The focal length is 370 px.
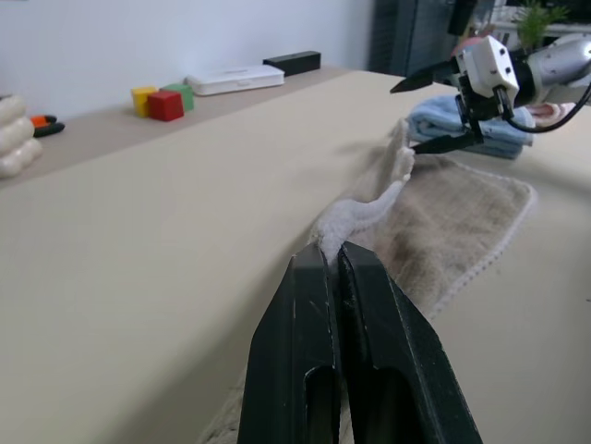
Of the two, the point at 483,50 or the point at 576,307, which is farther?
the point at 483,50

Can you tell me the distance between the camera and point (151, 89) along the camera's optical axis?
0.608 m

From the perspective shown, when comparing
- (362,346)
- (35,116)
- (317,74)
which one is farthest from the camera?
(317,74)

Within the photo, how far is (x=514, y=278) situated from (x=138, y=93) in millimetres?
586

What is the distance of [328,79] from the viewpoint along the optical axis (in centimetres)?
83.3

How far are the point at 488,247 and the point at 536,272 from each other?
4.0 cm

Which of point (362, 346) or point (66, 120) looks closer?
point (362, 346)

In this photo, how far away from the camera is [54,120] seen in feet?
1.854

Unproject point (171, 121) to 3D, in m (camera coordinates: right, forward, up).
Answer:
(-0.201, 0.589, 0.165)

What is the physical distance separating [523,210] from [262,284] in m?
0.271

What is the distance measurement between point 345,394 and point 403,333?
0.060ft

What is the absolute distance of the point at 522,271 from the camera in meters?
0.280

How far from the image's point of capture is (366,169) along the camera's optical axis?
42.7cm

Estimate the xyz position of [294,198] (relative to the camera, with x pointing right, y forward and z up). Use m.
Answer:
(0.000, 0.369, 0.025)

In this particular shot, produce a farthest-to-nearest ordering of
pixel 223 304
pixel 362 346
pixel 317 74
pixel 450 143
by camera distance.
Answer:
pixel 317 74, pixel 450 143, pixel 223 304, pixel 362 346

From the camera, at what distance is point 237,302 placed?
249 millimetres

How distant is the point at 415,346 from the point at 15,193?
46.3 centimetres

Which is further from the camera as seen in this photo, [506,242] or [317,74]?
[317,74]

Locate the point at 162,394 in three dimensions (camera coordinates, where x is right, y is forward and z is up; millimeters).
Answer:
(-71, 193, -92)

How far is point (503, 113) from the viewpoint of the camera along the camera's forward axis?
0.334 metres

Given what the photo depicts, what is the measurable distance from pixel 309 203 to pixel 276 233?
0.197 ft

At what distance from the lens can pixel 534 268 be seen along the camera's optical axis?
28.2cm

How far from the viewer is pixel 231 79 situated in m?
0.719
